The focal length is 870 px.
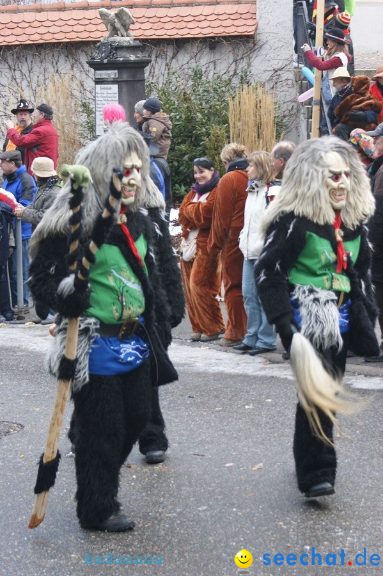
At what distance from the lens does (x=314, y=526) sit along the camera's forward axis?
4.36m

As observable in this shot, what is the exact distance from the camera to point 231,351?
823 centimetres

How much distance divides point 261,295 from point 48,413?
2.57 meters

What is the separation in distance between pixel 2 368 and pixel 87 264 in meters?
4.24

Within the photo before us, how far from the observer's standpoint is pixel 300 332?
14.8 feet

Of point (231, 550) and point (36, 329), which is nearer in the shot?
point (231, 550)

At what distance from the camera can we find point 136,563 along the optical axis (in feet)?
13.2

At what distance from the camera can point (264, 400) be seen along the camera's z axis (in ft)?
21.6

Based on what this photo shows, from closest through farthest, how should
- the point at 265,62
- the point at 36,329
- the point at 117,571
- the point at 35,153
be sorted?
the point at 117,571 < the point at 36,329 < the point at 35,153 < the point at 265,62

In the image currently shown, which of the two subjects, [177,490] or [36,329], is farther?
[36,329]

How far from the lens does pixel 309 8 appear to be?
13891 mm

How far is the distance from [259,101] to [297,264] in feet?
31.3

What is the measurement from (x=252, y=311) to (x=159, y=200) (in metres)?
3.16

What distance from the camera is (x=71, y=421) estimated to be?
4.79 m

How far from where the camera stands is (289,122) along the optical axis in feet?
49.1

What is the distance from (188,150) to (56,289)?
33.3 ft

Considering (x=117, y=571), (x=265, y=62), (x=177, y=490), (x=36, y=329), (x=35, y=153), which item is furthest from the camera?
(x=265, y=62)

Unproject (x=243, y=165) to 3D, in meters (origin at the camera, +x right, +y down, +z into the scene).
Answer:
(0.49, -1.15, 8.16)

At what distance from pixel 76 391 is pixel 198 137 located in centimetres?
1040

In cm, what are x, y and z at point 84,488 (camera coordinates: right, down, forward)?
(-53, 98, 426)

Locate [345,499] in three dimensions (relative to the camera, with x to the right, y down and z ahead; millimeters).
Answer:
(834, 1143, 4699)

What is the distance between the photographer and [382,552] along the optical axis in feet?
13.4
